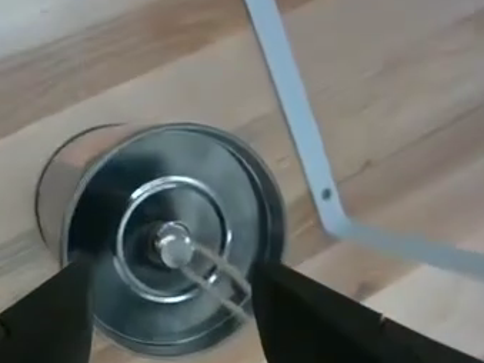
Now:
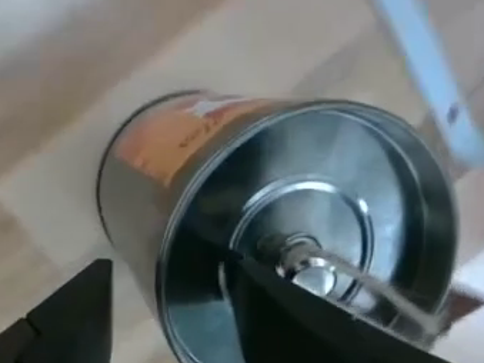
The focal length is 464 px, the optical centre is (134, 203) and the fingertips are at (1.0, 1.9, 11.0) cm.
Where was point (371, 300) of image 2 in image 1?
[224, 286]
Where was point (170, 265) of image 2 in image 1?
[73, 222]
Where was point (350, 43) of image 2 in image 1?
[256, 119]
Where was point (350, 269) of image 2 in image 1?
[211, 254]
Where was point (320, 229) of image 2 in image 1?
[190, 220]
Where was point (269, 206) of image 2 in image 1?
[153, 195]
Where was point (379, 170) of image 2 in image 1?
[239, 186]
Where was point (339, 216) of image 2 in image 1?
[205, 213]
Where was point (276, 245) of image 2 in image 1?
[156, 226]
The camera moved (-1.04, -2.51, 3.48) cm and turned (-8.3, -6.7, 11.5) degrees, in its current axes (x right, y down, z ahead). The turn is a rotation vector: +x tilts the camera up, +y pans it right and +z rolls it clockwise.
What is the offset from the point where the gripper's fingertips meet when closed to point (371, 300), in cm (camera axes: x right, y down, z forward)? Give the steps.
Match in image 1: (224, 286)
Lens distortion: small
Without the rotation = (224, 286) rotated by (8.3, 6.7, -11.5) degrees = (289, 194)
Parallax in y = 194 - 300 = -106 px
Pixels from centre = 194 - 203 = -9 px
Depth = (focal length · move down - pixels from centre · move ahead) / parallax = (464 · (-2.51) - (-9) · 3.48) / (-106) = (-1164.64 - (-31.32)) / (-106) = -1133.32 / (-106) = 10.7 cm
Right of the camera = (x - centre x) · depth / focal length = (371 - 134) · 10.7 / 464 = 5.5 cm
Down from the camera = (y - centre y) · depth / focal length = (300 - 203) · 10.7 / 464 = 2.2 cm
From the fingertips = (right, down, depth) - fingertips = (5.5, 2.2, 10.7) - (1.0, 1.9, 11.0) = (4.5, 0.3, -0.3) cm
Would closing now pinch that exact spot? maybe
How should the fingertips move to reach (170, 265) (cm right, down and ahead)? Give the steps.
Match in image 1: (73, 222)
Lens distortion: small
Without the rotation = (73, 222) rotated by (8.3, 6.7, -11.5) degrees = (125, 161)
Parallax in y = 161 - 265 = -104 px
Pixels from centre = 161 - 203 = -42 px
Depth = (focal length · move down - pixels from centre · move ahead) / parallax = (464 · (-2.51) - (-42) · 3.48) / (-104) = (-1164.64 - (-146.16)) / (-104) = -1018.48 / (-104) = 9.8 cm
Right of the camera = (x - centre x) · depth / focal length = (170 - 134) · 9.8 / 464 = 0.8 cm
Down from the camera = (y - centre y) · depth / focal length = (265 - 203) · 9.8 / 464 = 1.3 cm
From the fingertips = (right, down, depth) - fingertips = (0.8, 1.3, 9.8) - (1.0, 1.9, 11.0) = (-0.2, -0.6, -1.2) cm
Would closing now pinch that exact spot? yes
